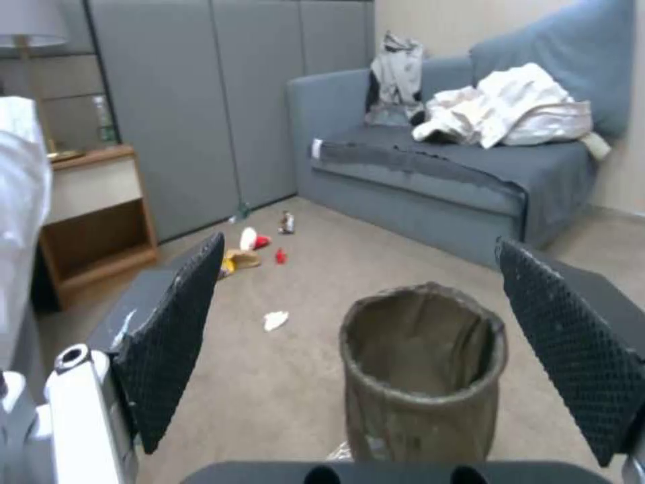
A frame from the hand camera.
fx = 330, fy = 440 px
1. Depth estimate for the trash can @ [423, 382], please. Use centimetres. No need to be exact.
64 centimetres
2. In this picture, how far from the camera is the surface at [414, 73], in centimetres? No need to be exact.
188 centimetres
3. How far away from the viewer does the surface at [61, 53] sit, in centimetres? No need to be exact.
138 centimetres
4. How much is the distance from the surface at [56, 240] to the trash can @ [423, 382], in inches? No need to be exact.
61 inches
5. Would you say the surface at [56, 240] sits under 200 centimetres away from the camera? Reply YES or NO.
YES
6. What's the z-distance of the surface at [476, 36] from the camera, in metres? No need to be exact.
1.75 metres
